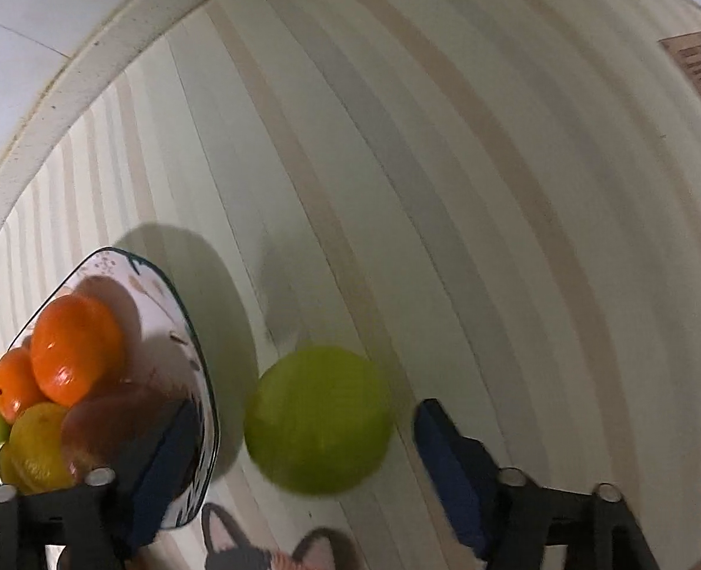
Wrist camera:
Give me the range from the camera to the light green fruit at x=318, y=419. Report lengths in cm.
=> 10.1 centimetres
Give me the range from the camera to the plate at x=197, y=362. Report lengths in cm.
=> 14.2 centimetres
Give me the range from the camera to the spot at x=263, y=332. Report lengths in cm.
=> 16.5 centimetres
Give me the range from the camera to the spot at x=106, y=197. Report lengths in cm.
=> 20.8 centimetres
